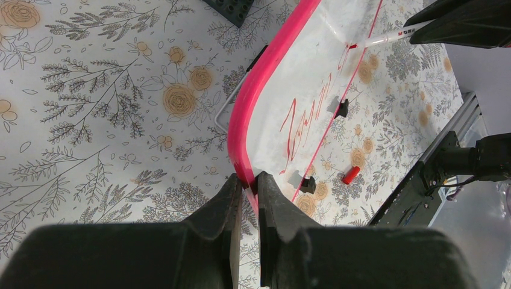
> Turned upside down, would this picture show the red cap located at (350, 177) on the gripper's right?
no
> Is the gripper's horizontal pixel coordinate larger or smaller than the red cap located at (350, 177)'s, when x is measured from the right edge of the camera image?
larger
